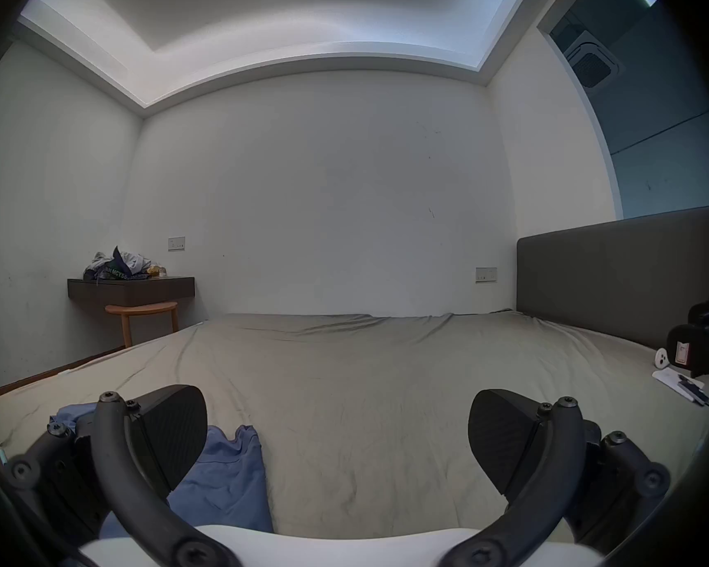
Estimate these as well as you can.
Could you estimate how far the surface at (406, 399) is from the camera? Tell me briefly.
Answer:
About 19.9 in.
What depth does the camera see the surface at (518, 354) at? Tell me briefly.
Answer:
27.2 in, roughly.
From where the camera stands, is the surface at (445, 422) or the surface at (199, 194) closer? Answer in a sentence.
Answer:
The surface at (445, 422) is the nearer one.
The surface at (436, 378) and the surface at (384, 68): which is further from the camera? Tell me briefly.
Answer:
Probably the surface at (384, 68).
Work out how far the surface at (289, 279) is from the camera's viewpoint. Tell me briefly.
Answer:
Looks like 55.6 in.
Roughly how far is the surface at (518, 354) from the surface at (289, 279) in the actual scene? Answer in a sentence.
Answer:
They're about 49.6 in apart.
